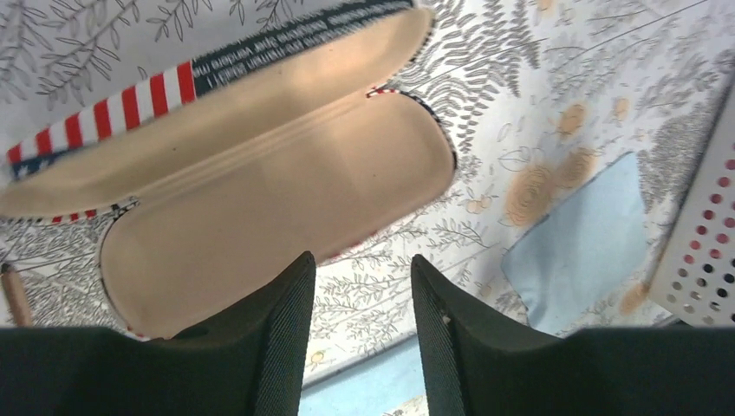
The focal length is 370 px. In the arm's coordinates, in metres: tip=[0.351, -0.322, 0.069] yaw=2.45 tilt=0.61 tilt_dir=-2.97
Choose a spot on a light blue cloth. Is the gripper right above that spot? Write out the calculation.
Light blue cloth: at (580, 251)
Where the gripper would land: (329, 217)
Gap right in the image ≈ 0.216 m
Gap up in the image ≈ -0.077 m
Image right, in the arm's axes = (cos(yaw), sin(yaw)) = (cos(2.45), sin(2.45)) = (-0.770, 0.638)
Image up, in the arm's axes = (-sin(yaw), cos(yaw)) = (-0.638, -0.770)
Move = gap right × image right + gap up × image up = 0.216 × (-0.770, 0.638) + (-0.077) × (-0.638, -0.770) = (-0.117, 0.197) m
Target = tip + move = (0.351, -0.322) + (-0.117, 0.197) = (0.234, -0.125) m
Distance to move = √((-0.117)² + 0.197²) = 0.229 m
Lined up (within 0.02 m)? 0.229 ≥ 0.02, so no
